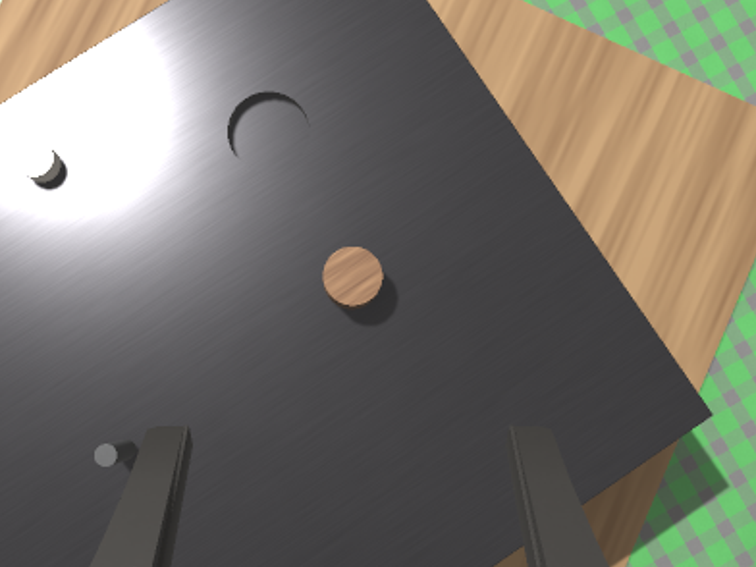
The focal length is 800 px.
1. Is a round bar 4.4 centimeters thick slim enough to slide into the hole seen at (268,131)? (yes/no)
no
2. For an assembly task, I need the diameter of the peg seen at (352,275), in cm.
1.7 centimeters
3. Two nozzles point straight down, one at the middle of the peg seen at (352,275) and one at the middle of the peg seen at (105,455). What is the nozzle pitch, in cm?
8.2 centimeters
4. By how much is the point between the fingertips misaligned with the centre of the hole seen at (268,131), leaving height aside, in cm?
8.8 centimeters
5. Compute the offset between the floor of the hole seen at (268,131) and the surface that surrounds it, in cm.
0.4 centimeters
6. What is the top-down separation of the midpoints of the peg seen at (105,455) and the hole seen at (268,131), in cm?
10.4 centimeters
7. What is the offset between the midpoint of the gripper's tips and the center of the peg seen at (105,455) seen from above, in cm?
6.4 centimeters
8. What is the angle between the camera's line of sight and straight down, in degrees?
8°
